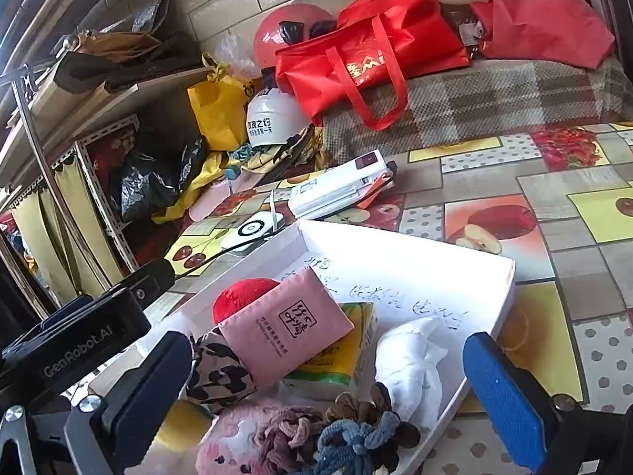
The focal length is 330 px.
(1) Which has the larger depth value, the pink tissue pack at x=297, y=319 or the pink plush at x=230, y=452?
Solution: the pink tissue pack
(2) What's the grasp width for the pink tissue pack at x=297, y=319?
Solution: 5.0 cm
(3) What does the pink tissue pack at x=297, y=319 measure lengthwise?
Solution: 7.0 cm
